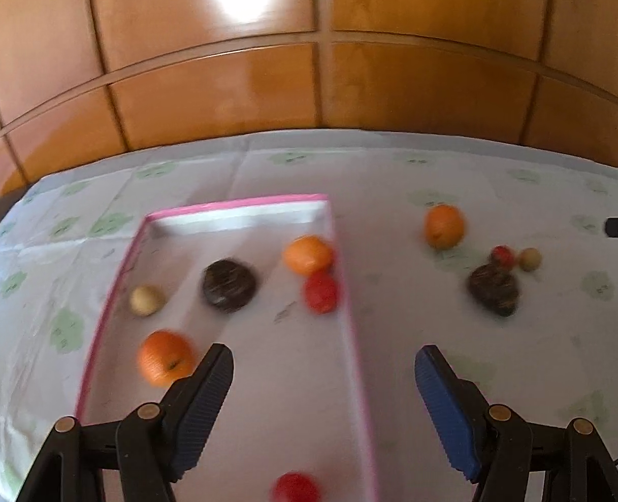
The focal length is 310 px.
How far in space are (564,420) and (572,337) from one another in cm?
8.5

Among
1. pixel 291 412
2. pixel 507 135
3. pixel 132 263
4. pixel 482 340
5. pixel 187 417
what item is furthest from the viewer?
pixel 507 135

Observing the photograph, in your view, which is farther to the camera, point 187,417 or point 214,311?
point 214,311

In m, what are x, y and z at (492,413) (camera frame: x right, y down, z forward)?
(0.049, 0.044, 0.065)

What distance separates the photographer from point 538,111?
1.414ft

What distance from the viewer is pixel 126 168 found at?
450mm

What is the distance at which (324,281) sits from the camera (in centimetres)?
22.6

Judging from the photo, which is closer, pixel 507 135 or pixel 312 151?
pixel 312 151

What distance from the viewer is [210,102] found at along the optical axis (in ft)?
1.55

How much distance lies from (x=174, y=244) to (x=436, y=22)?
485 mm

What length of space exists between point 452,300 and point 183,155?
434 mm

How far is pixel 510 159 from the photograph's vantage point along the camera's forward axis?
422mm

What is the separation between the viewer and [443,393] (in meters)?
0.08

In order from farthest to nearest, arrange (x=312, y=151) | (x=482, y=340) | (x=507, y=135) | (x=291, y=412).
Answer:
(x=507, y=135) > (x=312, y=151) > (x=482, y=340) > (x=291, y=412)

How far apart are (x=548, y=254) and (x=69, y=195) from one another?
72.0 cm

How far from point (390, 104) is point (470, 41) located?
18.4 centimetres

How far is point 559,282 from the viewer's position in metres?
0.25

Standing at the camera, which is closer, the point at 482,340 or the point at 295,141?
the point at 482,340

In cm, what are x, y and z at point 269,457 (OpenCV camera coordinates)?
(-2.5, 12.5, 16.0)

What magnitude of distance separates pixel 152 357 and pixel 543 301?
0.33 m

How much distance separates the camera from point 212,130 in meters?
0.51

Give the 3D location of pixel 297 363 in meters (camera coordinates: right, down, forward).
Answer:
(-0.009, 0.078, 0.206)

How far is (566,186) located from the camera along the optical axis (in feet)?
1.23
